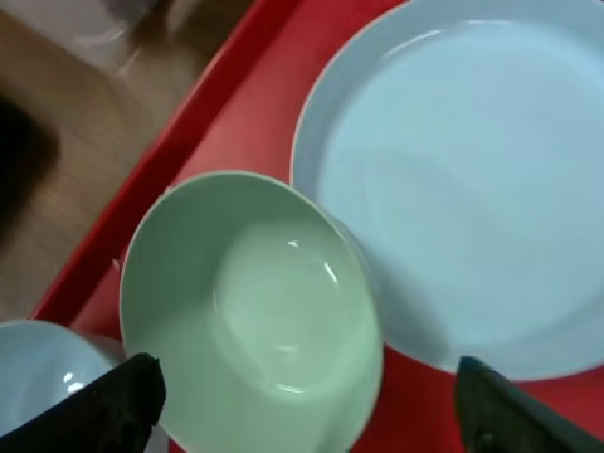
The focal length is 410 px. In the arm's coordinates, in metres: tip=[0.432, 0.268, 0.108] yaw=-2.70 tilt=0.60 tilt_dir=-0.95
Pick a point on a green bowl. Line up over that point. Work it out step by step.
Green bowl: at (253, 313)
Where the gripper would land: (332, 330)
Offset right in the image ≈ -0.042 m
Offset up in the image ≈ 0.008 m
Image right, in the arm's axes = (cos(yaw), sin(yaw)) = (cos(-2.70), sin(-2.70)) = (-0.904, -0.427)
Image up, in the arm's axes = (-sin(yaw), cos(yaw)) = (0.427, -0.904)
Move = offset right · image right + offset up · image up = -0.042 · (-0.904, -0.427) + 0.008 · (0.427, -0.904) = (0.041, 0.011) m
New position = tip + move = (0.432, 0.268) + (0.041, 0.011) = (0.473, 0.279) m
Length of the move = √(0.041² + 0.011²) = 0.042 m
Lined up to begin with (within 0.02 m)? 0.042 ≥ 0.02, so no
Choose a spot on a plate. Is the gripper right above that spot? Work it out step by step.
Plate: at (497, 176)
Where the gripper would land: (332, 330)
Offset right in the image ≈ 0.083 m
Offset up in the image ≈ 0.076 m
Image right, in the arm's axes = (cos(yaw), sin(yaw)) = (cos(-2.70), sin(-2.70)) = (-0.904, -0.427)
Image up, in the arm's axes = (-sin(yaw), cos(yaw)) = (0.427, -0.904)
Move = offset right · image right + offset up · image up = 0.083 · (-0.904, -0.427) + 0.076 · (0.427, -0.904) = (-0.043, -0.104) m
New position = tip + move = (0.432, 0.268) + (-0.043, -0.104) = (0.389, 0.164) m
Length of the move = √((-0.043)² + (-0.104)²) = 0.113 m
Lined up (within 0.02 m)? 0.113 ≥ 0.02, so no
